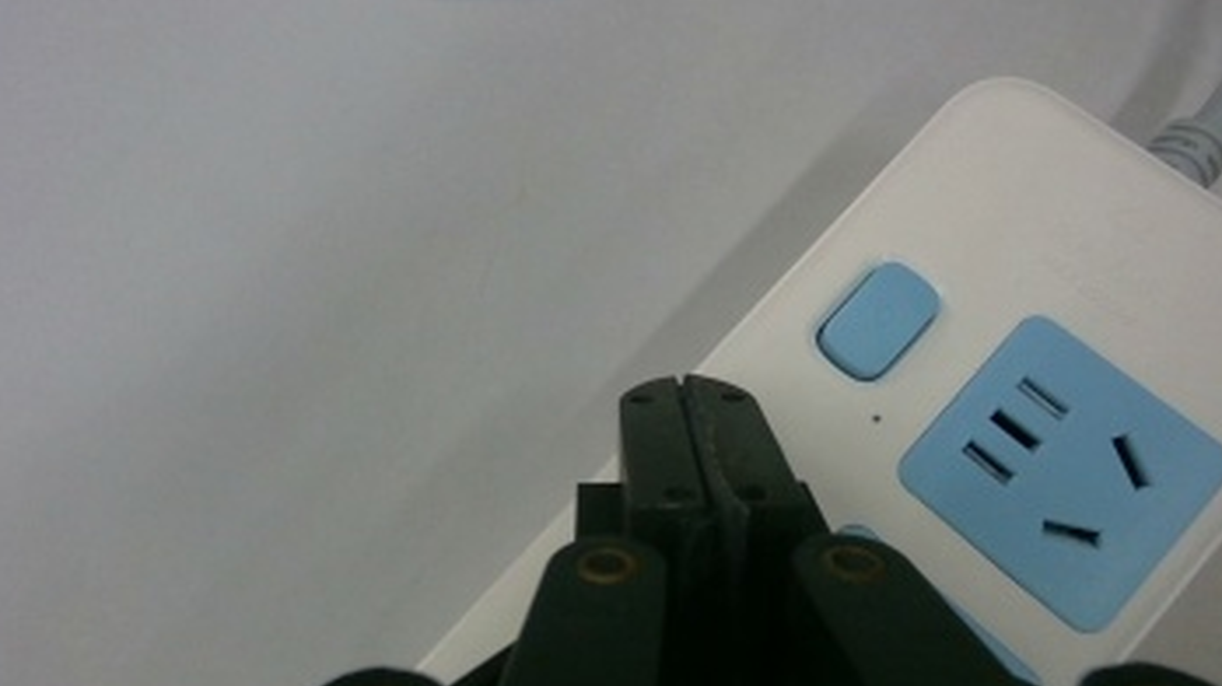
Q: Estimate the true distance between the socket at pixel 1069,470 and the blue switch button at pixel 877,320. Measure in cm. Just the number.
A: 3.4
